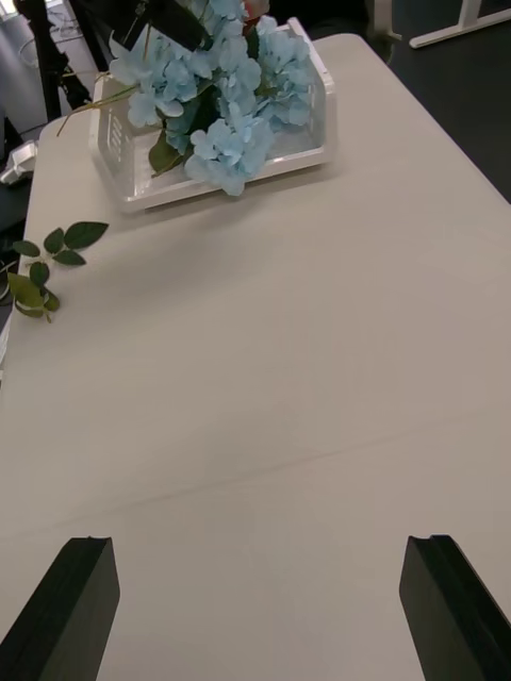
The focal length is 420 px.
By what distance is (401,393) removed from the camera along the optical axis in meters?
0.45

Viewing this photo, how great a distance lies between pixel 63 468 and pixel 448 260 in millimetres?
530

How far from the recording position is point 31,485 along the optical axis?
0.47 metres

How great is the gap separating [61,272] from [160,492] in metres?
0.40

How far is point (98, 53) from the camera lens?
109.1 centimetres

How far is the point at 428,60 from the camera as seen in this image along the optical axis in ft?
7.02

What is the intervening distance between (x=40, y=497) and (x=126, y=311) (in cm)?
25.5

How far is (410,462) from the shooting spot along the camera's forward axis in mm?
408

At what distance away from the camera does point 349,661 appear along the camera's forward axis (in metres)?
0.33

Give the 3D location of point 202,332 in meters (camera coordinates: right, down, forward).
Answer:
(-0.061, -0.012, 0.539)

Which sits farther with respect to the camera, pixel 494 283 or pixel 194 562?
pixel 494 283

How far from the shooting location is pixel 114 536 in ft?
1.38

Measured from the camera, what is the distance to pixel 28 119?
251.0 cm

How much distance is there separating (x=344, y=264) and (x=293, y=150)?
26.5cm

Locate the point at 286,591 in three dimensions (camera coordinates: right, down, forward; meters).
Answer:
(0.033, 0.221, 0.368)

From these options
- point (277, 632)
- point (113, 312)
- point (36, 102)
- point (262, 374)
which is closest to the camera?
point (277, 632)

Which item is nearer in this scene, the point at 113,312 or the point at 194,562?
the point at 194,562

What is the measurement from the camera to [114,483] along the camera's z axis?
451 mm

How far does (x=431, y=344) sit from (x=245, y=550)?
297 mm

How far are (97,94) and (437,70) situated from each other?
2.05 metres

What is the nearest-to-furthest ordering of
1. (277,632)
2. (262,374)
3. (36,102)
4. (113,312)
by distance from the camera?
1. (277,632)
2. (262,374)
3. (113,312)
4. (36,102)

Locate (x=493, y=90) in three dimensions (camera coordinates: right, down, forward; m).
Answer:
(1.113, -1.150, 1.893)
